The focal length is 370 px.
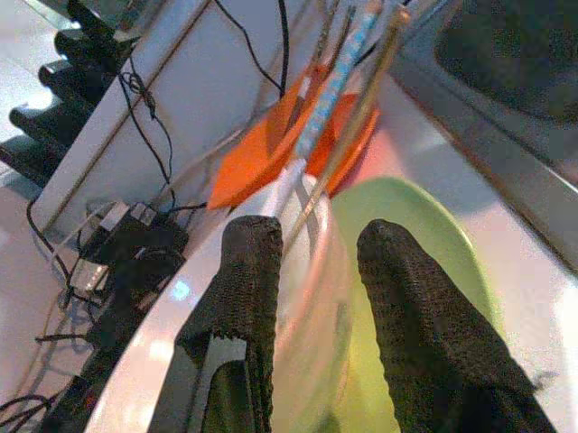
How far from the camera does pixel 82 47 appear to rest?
532mm

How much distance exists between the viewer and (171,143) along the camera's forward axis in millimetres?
563

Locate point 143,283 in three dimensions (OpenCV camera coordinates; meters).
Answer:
(-0.212, 0.095, 0.516)

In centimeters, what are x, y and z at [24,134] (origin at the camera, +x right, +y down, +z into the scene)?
(-47.3, -14.6, 63.8)

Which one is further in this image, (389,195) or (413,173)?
(413,173)

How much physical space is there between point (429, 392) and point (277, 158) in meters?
0.236

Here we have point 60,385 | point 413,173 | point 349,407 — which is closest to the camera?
point 349,407

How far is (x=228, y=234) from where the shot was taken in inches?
3.57

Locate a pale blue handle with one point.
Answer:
(337, 77)

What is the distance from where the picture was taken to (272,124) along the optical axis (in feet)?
1.404

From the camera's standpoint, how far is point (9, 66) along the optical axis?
82.4 cm

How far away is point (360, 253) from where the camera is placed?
102 mm

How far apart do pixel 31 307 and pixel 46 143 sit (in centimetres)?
26.3

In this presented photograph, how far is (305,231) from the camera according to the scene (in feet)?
0.468

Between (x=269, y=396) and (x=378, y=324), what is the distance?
3.4 cm

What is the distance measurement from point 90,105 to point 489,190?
1.973 feet

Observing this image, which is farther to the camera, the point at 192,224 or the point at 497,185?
the point at 192,224

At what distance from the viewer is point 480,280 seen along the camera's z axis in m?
0.141
